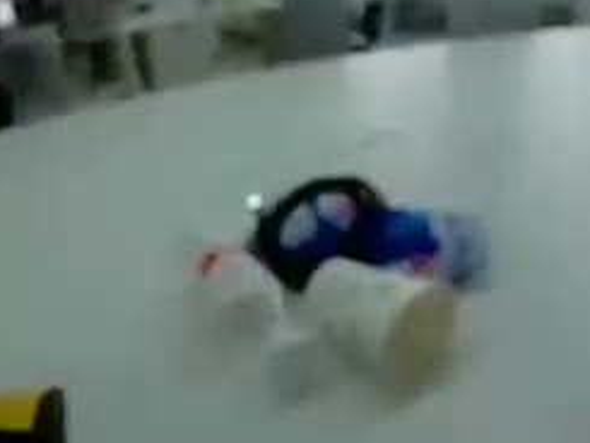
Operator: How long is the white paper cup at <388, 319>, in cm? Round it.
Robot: 10 centimetres
